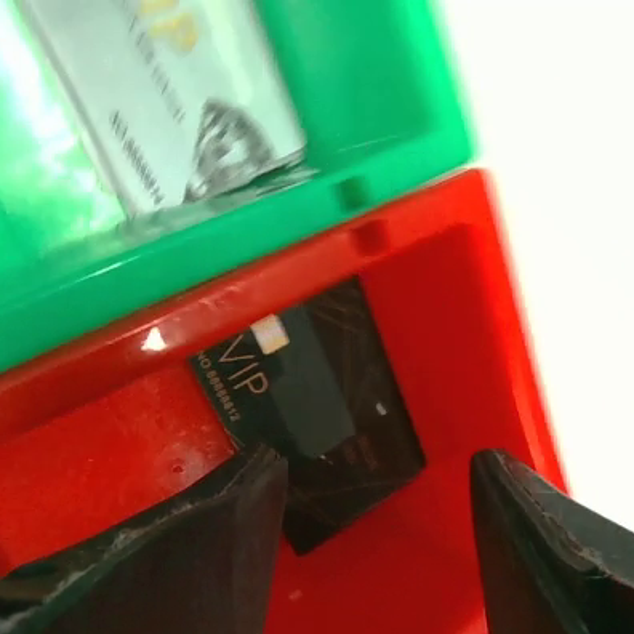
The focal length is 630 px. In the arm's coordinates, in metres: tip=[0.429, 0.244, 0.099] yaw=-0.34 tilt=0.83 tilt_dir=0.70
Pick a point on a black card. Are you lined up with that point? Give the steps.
Black card: at (311, 409)
Where the gripper would land, going straight down: (283, 406)
Gap right in the picture ~ 0.009 m
Gap up in the picture ~ -0.002 m
Picture right, in the arm's axes = (cos(yaw), sin(yaw)) = (cos(-0.34), sin(-0.34)) = (0.943, -0.333)
Picture up, in the arm's axes = (-sin(yaw), cos(yaw)) = (0.333, 0.943)
Move = gap right * picture right + gap up * picture up = 0.009 * (0.943, -0.333) + (-0.002) * (0.333, 0.943) = (0.008, -0.005) m
Target = tip + move = (0.429, 0.244) + (0.008, -0.005) = (0.437, 0.239) m
Distance to move = sqrt(0.008**2 + (-0.005)**2) = 0.009 m
Lined up (within 0.02 m)? 0.009 < 0.02, so yes
